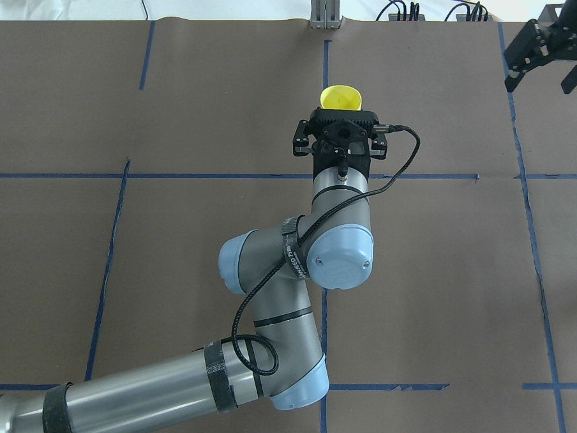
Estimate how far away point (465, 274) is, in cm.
82.9
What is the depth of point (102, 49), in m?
1.009
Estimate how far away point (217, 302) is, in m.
0.807
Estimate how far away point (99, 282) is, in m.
0.819
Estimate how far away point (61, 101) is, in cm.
95.4
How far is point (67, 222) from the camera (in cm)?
85.9
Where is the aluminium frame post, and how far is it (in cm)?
(324, 14), 99.1 cm
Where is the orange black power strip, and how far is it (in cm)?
(394, 11), 114.1 cm
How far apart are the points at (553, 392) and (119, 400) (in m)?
0.672
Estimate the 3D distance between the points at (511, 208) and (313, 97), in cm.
47.3
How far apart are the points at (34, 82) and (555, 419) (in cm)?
122.8
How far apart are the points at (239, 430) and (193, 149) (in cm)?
54.5
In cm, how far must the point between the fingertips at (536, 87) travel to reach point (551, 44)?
9.4
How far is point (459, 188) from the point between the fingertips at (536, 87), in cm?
27.7
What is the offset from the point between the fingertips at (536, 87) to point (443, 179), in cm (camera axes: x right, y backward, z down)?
-7.4, -24.9, 10.6
